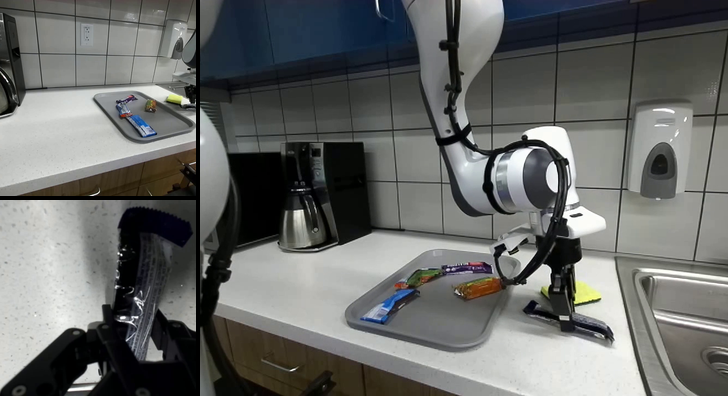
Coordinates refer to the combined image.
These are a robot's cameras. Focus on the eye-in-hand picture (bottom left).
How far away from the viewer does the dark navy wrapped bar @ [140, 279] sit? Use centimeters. Roughly 14 centimeters from the viewpoint.
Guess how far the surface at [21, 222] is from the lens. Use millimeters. 144 millimeters, roughly.
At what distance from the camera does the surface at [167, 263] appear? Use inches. Depth: 5 inches.
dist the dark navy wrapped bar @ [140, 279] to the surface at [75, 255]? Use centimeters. ~6 centimeters
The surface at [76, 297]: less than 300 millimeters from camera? Yes.
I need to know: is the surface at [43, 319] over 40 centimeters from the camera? No.
